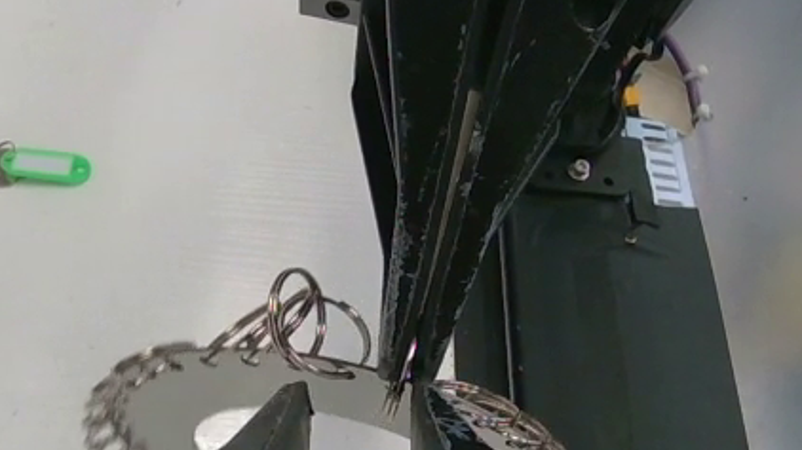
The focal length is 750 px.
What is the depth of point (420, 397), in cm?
13.8
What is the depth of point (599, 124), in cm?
48.5
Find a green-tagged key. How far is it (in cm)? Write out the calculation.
Pixel: (50, 166)
Endpoints: (0, 161), (89, 170)
Span in the image = √((89 - 0)² + (170 - 161)²) = 89 px
True span ≈ 4.9 cm
Distance from the camera = focal length · true span / span in the image = 750 · 4.9 / 89 = 41.3 cm
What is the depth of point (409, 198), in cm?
14.3
